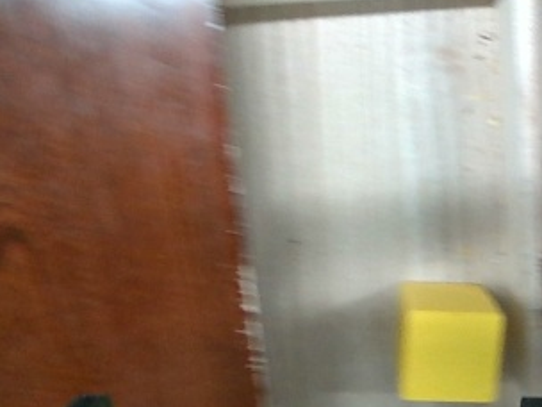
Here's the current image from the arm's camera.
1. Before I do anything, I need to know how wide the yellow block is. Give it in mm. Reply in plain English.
52 mm wide.
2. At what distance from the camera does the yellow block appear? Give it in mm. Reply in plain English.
The depth is 349 mm.
